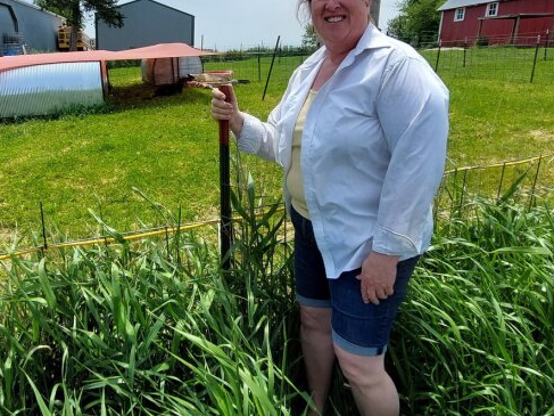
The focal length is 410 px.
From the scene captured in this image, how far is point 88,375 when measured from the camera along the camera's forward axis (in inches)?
62.1

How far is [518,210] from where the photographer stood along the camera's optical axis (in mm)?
2528

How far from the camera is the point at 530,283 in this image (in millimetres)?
2018

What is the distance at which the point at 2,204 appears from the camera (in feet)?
14.2

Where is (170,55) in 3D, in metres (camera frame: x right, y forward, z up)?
(-2.76, 9.95, 3.94)

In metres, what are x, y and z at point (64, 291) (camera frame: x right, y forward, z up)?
(-0.88, 1.63, -0.34)

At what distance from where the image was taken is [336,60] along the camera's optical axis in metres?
1.45

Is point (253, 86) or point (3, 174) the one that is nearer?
point (3, 174)

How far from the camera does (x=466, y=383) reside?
5.68ft

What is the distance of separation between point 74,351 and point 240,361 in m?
0.67

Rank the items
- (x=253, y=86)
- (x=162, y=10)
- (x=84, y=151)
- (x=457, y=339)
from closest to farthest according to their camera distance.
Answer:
(x=457, y=339)
(x=84, y=151)
(x=253, y=86)
(x=162, y=10)

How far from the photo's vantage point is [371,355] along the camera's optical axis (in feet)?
4.92

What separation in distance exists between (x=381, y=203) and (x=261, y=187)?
1037 mm

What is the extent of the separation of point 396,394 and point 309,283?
44 cm

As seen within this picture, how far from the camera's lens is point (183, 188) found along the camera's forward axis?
487 cm

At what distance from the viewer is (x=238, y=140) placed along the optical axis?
1.78m

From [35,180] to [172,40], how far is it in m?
29.9

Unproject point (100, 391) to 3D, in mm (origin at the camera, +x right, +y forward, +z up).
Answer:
(-677, 1585, -682)

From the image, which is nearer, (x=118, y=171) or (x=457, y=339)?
(x=457, y=339)

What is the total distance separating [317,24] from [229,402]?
1218 millimetres

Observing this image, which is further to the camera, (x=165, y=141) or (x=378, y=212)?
(x=165, y=141)

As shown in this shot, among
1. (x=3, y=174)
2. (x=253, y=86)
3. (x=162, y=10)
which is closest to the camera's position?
(x=3, y=174)

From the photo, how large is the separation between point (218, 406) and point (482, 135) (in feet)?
22.3
